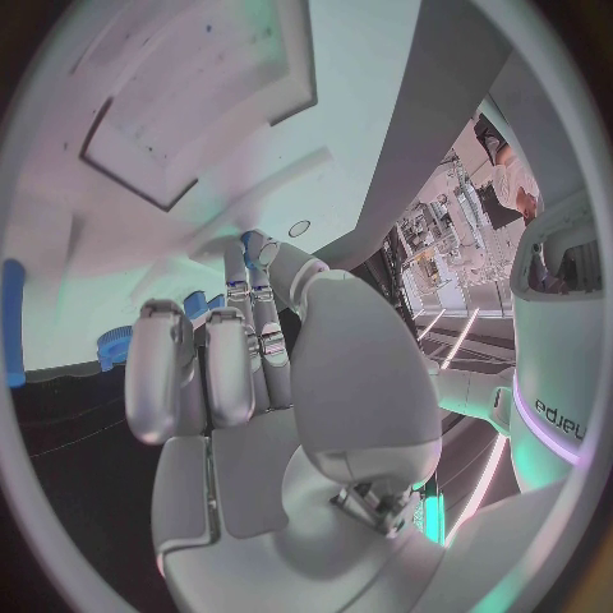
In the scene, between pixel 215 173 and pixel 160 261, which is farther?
pixel 160 261

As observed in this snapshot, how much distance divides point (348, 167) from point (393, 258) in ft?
1.94

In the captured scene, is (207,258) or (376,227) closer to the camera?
(207,258)

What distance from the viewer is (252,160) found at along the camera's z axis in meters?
0.07

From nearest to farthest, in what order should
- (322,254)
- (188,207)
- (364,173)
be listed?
1. (188,207)
2. (364,173)
3. (322,254)

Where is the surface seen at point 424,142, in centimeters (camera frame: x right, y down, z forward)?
(12.7, -13.4, 11.8)

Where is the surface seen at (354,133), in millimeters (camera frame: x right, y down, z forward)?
(35, -88, 86)

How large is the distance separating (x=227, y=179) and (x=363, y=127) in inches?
3.44

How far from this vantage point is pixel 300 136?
74 millimetres

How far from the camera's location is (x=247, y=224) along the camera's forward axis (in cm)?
11.8

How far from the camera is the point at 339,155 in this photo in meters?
0.10

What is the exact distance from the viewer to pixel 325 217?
0.576 ft

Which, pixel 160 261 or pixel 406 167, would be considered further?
pixel 406 167

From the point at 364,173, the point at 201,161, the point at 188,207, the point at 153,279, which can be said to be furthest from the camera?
the point at 364,173

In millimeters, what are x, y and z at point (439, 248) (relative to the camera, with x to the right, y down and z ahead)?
(2773, -916, 2686)

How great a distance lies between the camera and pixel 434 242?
8.740 feet

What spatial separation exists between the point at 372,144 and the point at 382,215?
7.24 inches

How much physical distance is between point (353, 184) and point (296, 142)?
0.279 feet

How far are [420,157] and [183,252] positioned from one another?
25.1cm

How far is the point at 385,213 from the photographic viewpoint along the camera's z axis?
0.863ft

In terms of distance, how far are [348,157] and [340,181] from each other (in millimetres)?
24

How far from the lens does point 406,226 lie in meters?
3.02

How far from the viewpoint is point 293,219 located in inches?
5.70
